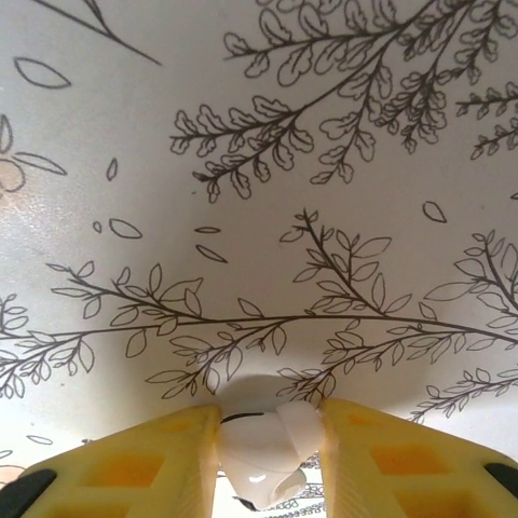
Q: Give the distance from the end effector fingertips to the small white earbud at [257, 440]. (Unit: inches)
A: 0.5 in
